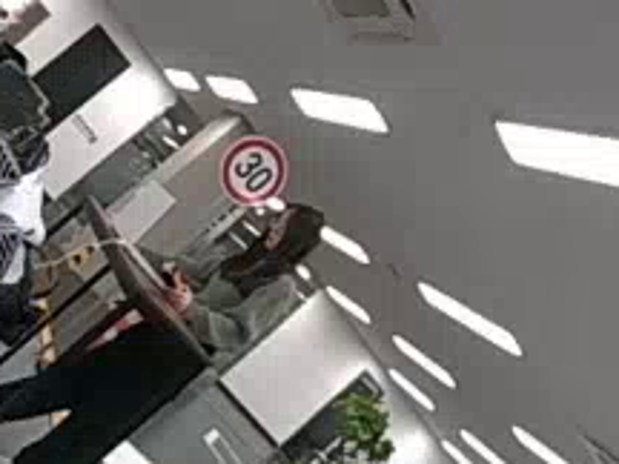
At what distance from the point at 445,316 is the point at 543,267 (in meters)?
2.301

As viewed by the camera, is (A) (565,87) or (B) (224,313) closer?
(B) (224,313)

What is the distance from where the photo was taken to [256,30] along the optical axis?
5.016m

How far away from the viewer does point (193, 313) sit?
2.210 metres

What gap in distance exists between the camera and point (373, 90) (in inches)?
163.67

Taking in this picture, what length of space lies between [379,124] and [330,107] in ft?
2.105

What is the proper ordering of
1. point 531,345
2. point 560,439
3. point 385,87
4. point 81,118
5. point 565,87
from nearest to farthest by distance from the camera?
point 565,87, point 385,87, point 531,345, point 560,439, point 81,118

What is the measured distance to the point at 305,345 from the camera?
869.6 centimetres

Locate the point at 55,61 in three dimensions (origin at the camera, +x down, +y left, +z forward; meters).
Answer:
(-2.226, 3.302, 7.632)

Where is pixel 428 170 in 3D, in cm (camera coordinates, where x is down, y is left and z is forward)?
(-42.3, -78.2, 437.0)

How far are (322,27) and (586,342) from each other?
2707mm

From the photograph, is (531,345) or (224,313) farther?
(531,345)

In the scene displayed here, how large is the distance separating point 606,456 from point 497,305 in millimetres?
1713

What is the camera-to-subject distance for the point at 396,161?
4731 millimetres

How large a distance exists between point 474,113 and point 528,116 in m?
0.389

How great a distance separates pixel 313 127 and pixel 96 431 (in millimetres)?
4069

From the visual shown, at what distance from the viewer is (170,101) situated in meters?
8.281

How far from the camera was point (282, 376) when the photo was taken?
28.129ft

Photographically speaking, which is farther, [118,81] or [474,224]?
[118,81]

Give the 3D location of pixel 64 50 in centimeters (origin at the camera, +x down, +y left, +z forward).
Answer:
(-238.5, 320.1, 766.9)

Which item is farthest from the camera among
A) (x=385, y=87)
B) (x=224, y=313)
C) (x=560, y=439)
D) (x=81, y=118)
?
(x=81, y=118)

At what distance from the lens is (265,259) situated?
97.13 inches

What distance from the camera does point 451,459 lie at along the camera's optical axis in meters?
9.372
